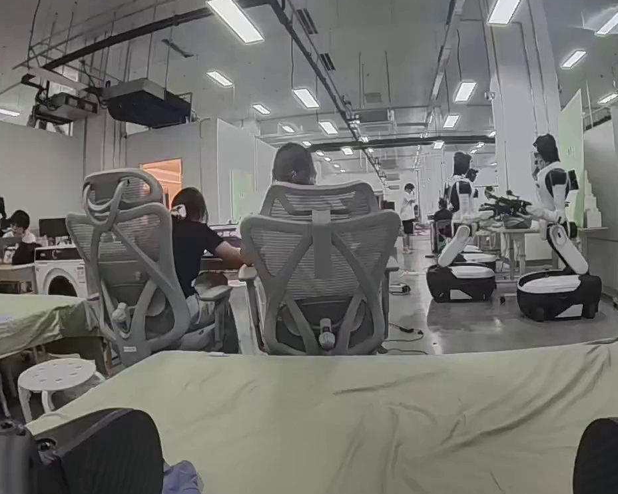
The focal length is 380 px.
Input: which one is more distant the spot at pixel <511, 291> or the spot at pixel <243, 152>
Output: The spot at pixel <243, 152>.
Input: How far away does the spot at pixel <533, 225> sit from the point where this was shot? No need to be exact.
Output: Roughly 3.2 meters.
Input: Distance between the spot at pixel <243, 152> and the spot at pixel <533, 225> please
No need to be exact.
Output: Roughly 5.8 meters.
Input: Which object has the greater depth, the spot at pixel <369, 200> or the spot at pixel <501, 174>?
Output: The spot at pixel <501, 174>.
